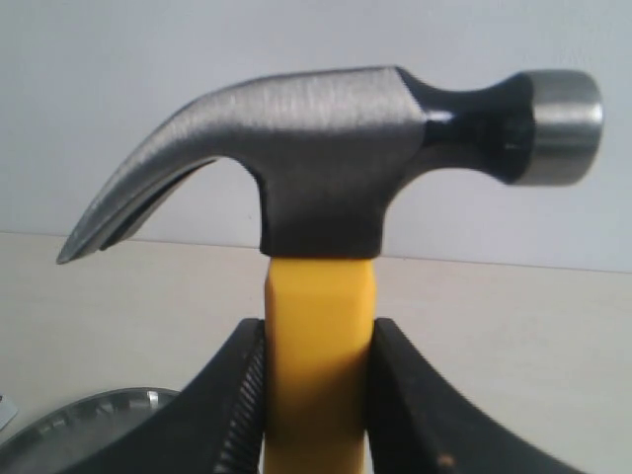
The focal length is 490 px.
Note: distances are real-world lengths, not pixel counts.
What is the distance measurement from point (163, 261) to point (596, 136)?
54.1cm

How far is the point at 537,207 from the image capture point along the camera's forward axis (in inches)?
15.95

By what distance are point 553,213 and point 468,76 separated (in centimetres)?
14.0

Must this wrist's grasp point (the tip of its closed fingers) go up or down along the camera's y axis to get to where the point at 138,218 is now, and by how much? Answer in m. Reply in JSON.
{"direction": "up", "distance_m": 0.032}

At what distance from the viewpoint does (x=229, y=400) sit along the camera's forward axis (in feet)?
0.260

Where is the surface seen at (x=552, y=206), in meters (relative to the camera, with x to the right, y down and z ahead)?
(0.194, -0.009, 0.400)

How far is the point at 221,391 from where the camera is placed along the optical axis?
82mm

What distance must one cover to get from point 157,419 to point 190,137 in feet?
0.166

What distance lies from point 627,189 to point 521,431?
19.5 centimetres

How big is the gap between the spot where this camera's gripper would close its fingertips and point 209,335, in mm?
368

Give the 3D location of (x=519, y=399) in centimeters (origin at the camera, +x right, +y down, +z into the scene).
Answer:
(14.8, 13.1, 35.4)

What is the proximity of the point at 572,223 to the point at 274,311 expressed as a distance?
0.379 metres

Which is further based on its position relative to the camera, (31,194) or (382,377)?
(31,194)

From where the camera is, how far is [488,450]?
66 millimetres

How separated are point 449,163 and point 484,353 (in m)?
0.336

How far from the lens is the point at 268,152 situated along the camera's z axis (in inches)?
3.65

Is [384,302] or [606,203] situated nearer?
[606,203]

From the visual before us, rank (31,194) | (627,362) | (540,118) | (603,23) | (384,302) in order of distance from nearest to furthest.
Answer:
(540,118) → (603,23) → (627,362) → (384,302) → (31,194)

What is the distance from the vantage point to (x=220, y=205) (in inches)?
20.74

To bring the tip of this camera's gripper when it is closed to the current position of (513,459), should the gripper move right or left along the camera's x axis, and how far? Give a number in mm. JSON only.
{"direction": "right", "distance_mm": 26}

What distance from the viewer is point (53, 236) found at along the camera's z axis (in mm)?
669

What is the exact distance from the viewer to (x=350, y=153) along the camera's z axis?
0.298 ft

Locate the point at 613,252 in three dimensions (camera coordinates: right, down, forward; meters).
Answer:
(0.250, 0.028, 0.411)

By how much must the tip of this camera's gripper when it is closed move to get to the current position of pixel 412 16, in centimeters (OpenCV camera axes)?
(6.8, -17.1, 21.7)

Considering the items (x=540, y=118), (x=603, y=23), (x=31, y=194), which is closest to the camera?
(x=540, y=118)

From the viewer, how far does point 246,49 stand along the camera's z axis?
1.301ft
